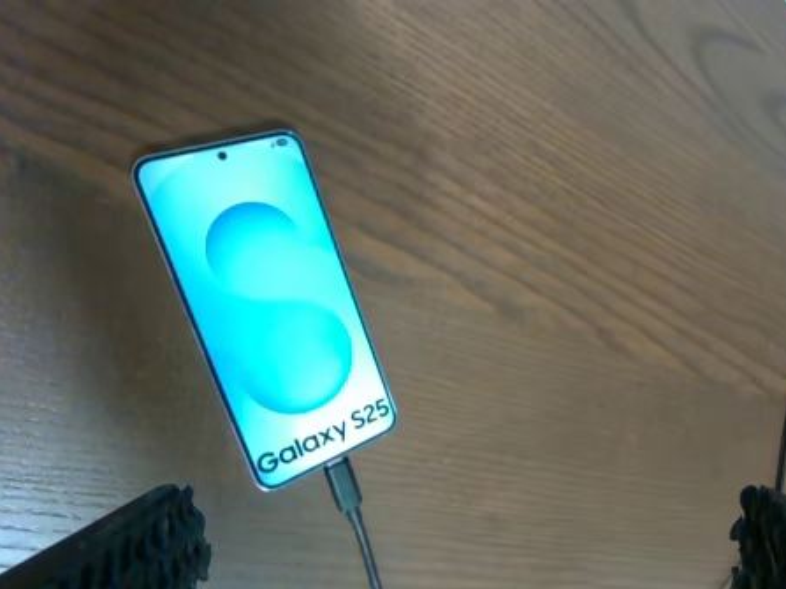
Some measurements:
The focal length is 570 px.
In the gripper's frame, what is the left/right and up/down move toward the phone near <231, 190>?
103 mm to the left, then 15 mm up.
how far is the phone near <231, 190> in front of gripper along the direction its pointing
About 166 mm.
